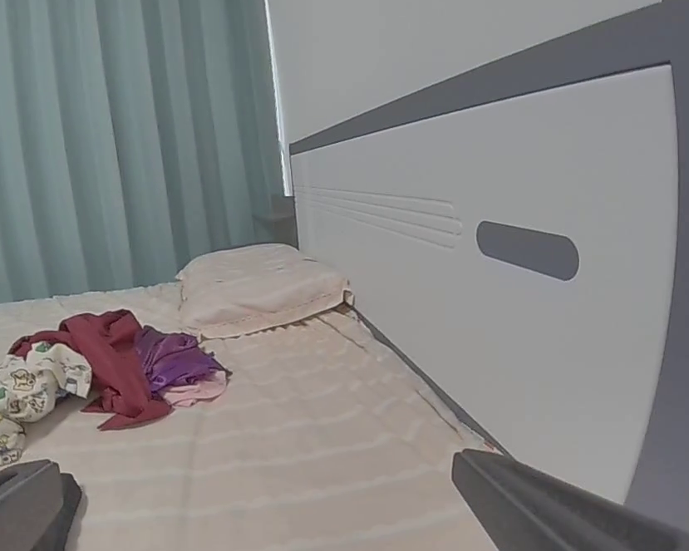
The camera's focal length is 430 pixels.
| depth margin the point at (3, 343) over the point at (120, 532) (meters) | 0.52 |
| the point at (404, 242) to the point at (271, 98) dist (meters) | 1.37 |
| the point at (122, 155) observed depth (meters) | 1.63 |
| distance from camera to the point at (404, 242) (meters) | 0.72 |
